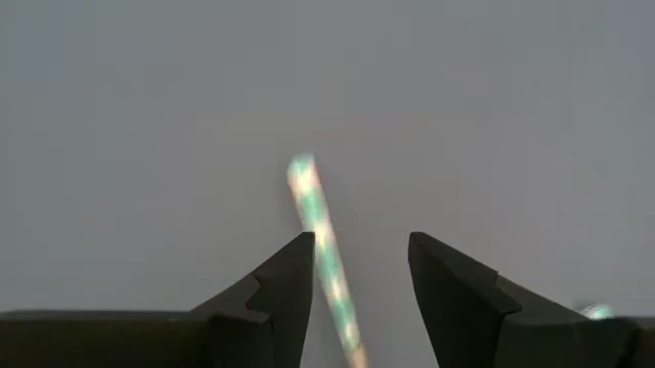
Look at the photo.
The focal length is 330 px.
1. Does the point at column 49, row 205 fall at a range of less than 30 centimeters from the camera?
Yes
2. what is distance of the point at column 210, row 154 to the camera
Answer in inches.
Roughly 6.9 inches
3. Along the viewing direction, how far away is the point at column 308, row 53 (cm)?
Roughly 19.2 centimeters
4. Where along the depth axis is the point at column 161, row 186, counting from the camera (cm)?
Roughly 16.9 centimeters
